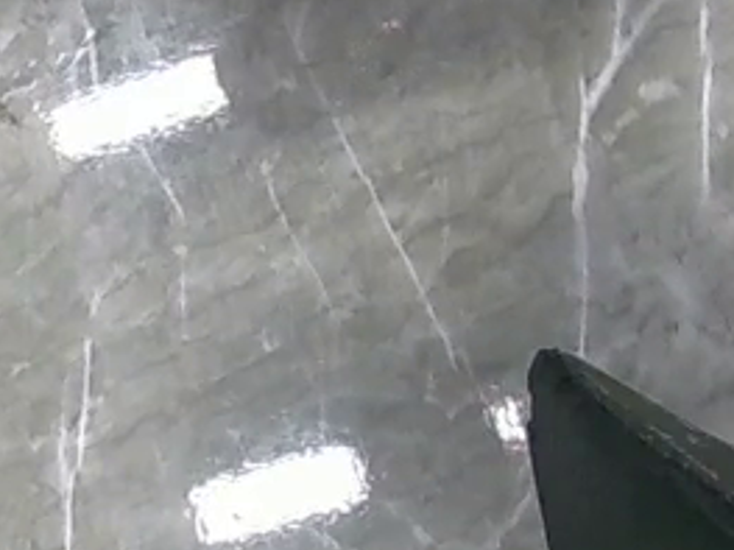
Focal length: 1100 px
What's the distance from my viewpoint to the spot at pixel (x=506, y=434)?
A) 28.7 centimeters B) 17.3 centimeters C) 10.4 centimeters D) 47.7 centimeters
A
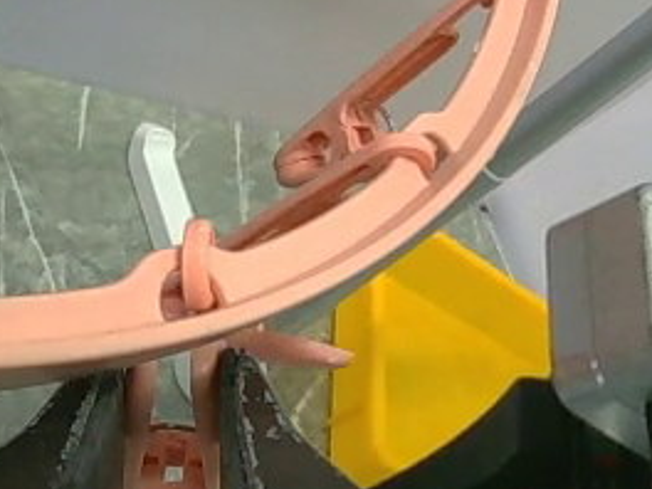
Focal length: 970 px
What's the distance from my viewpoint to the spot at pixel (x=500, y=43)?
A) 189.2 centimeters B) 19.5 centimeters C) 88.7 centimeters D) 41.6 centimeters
B
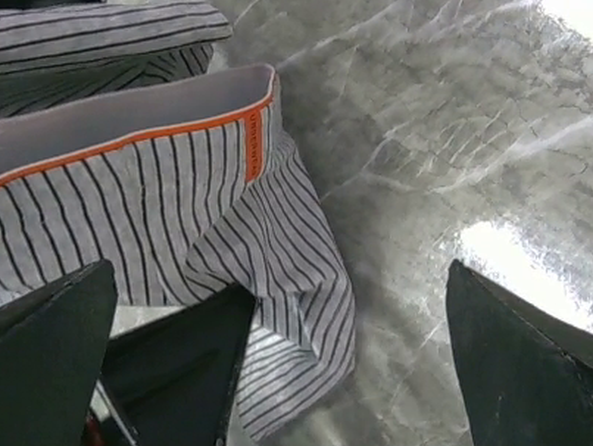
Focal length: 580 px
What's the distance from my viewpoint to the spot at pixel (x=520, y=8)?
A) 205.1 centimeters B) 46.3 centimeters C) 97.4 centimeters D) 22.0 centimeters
D
